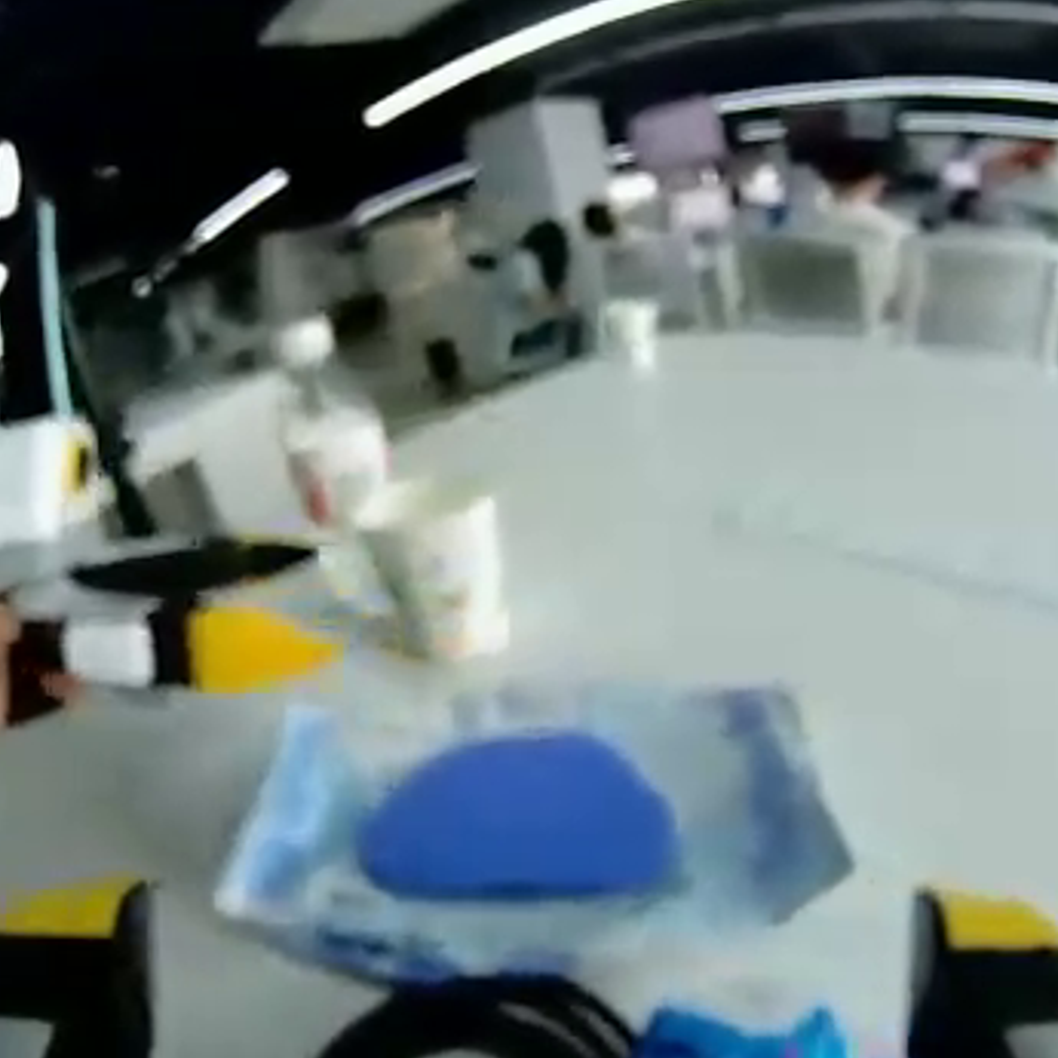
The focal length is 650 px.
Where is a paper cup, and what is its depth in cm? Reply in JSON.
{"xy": [433, 547], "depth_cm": 29.5}
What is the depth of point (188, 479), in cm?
182.4
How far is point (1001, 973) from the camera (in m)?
0.060
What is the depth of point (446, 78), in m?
3.565
